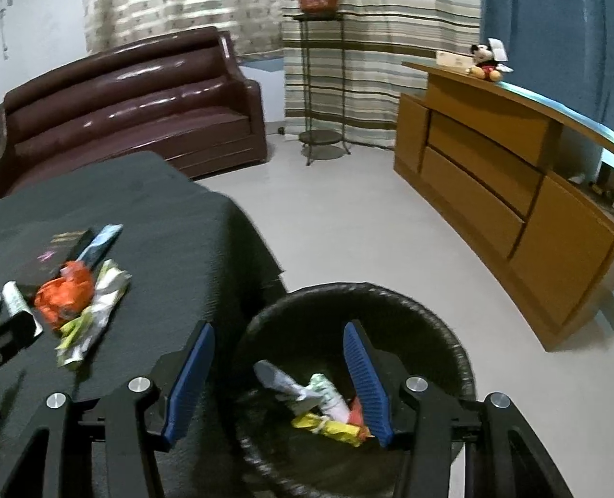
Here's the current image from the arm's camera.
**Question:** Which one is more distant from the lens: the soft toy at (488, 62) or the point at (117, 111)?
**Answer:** The point at (117, 111) is further away.

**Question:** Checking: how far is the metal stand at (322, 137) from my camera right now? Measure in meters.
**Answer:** It's 1.813 m away.

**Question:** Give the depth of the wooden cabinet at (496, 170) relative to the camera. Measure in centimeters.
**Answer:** 87.2 cm or so.

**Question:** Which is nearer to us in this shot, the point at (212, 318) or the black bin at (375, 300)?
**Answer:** The point at (212, 318), it seems.

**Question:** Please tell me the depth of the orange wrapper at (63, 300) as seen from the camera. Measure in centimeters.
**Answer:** It's about 14.5 cm away.

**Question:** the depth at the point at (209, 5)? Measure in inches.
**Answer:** I'd say 60.0 in.

